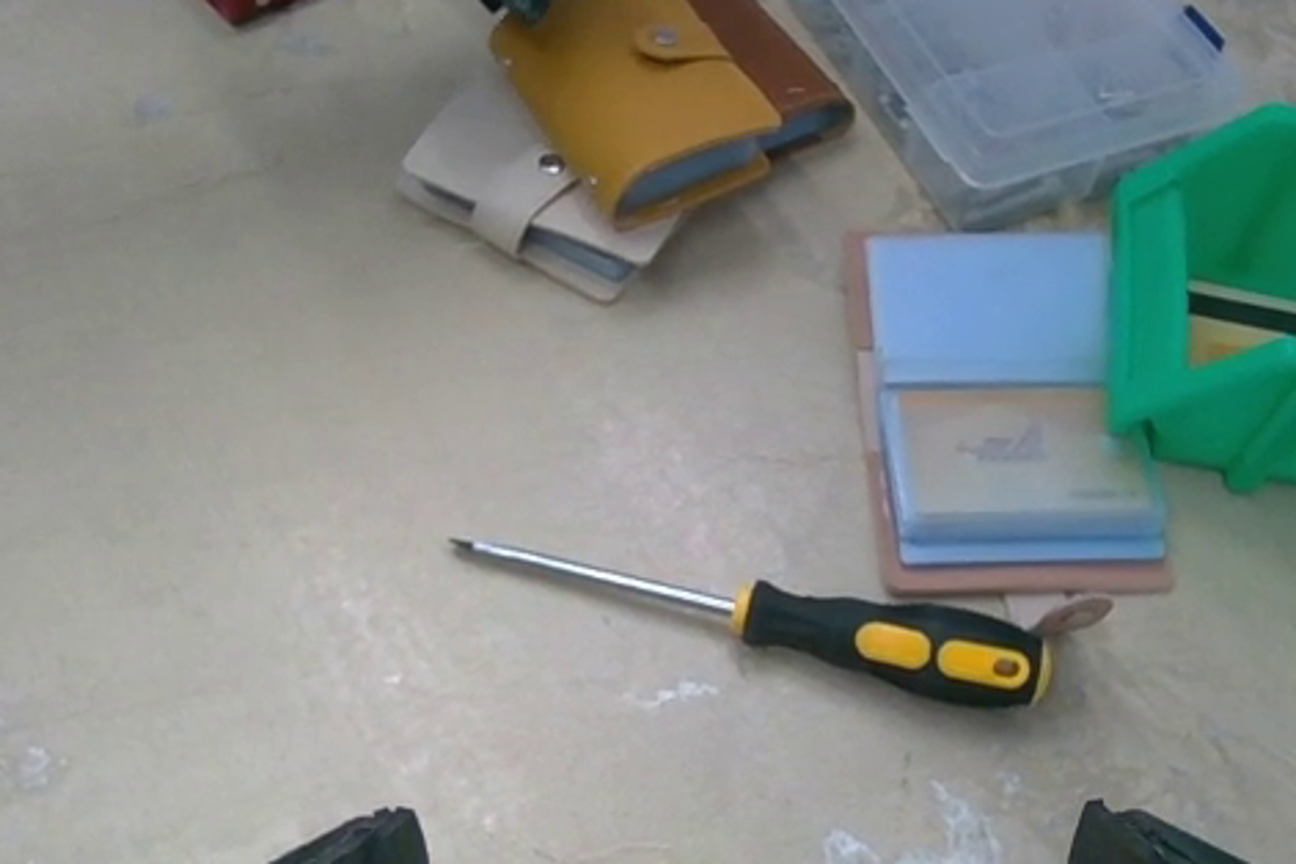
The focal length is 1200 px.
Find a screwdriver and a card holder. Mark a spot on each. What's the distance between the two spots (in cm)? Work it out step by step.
Screwdriver: at (945, 653), depth ≈ 37.4 cm
Card holder: at (491, 180), depth ≈ 45.5 cm
Offset in the image plane ≈ 23.8 cm
Depth offset = 45.5 - 37.4 = 8.1 cm
Straight-line distance = sqrt(offset in the image plane^2 + depth offset^2) = sqrt(23.8^2 + 8.1^2) = 25.1 cm
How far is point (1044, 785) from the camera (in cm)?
38.6
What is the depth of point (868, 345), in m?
0.454
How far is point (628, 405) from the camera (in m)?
0.441
